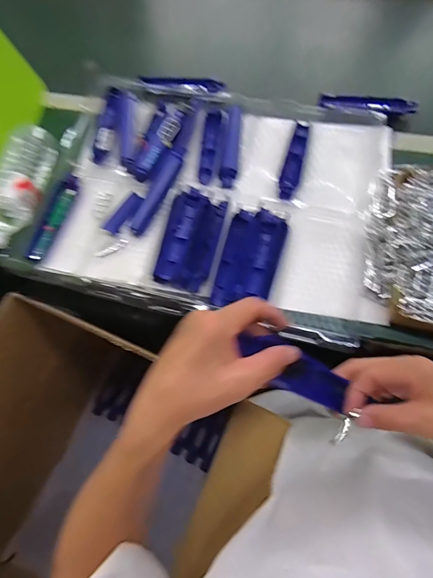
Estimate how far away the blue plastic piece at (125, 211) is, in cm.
53.6
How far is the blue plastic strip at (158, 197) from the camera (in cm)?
53.1
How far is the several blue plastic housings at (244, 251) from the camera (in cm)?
48.9
